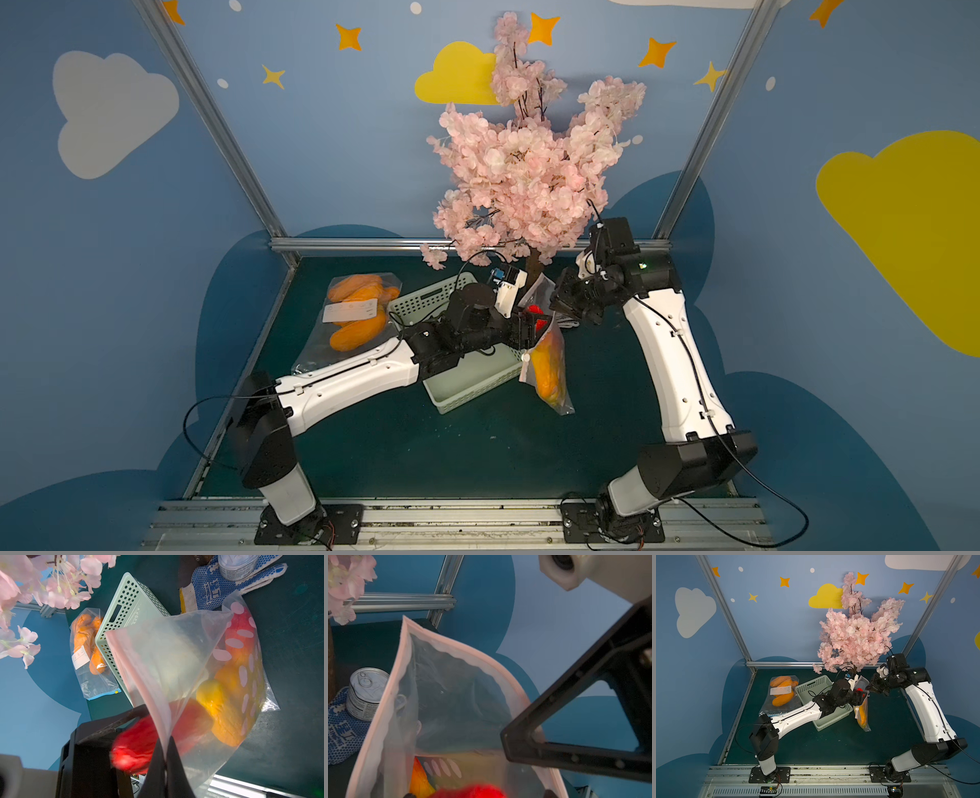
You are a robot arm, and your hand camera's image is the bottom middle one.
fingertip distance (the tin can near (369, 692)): 28 centimeters.
